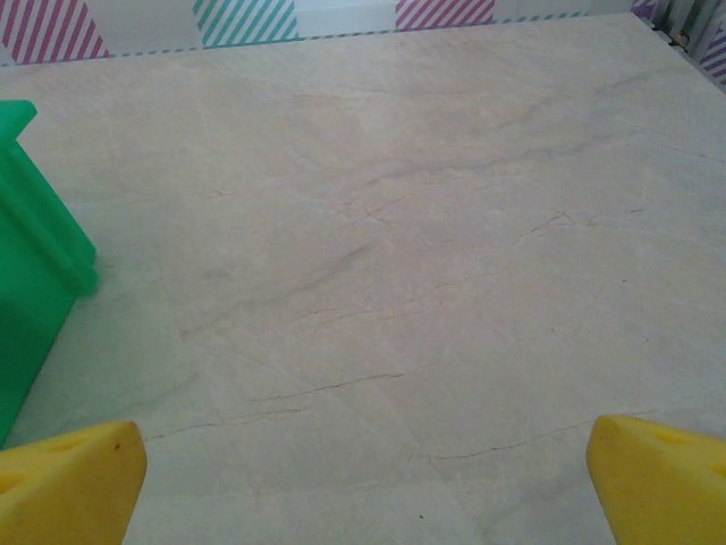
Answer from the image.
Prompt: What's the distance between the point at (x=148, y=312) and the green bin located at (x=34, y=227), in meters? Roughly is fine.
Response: 0.06m

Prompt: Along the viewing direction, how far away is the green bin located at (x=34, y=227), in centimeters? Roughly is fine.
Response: 17cm

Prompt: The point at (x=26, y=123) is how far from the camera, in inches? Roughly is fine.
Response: 7in

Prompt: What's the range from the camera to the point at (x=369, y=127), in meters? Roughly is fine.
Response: 0.29m

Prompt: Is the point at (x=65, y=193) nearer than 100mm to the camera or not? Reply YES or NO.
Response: NO

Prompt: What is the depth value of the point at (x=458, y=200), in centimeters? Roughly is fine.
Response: 24cm

